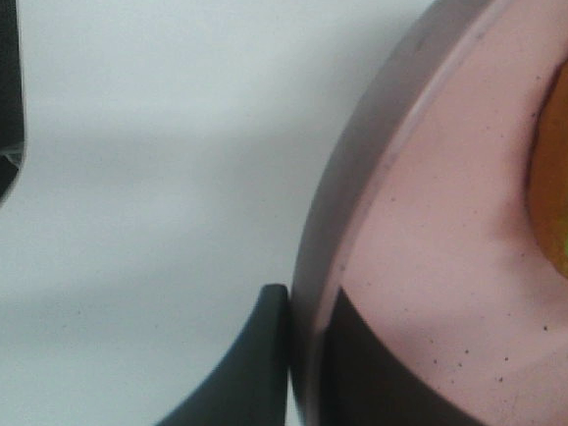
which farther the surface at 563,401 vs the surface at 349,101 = the surface at 349,101
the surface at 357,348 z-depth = 87 mm
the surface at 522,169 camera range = 138 mm
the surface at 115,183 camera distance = 208 mm
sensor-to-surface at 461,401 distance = 154 mm
